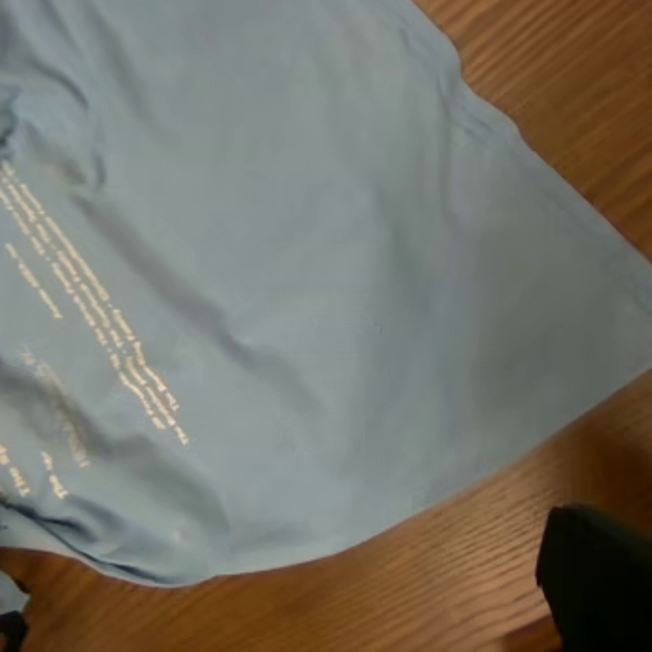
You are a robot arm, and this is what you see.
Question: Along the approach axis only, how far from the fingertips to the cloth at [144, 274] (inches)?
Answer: Around 10.2 inches.

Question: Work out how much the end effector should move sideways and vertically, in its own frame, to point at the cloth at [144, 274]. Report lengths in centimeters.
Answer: Left by 6.6 centimeters / down by 5.8 centimeters.

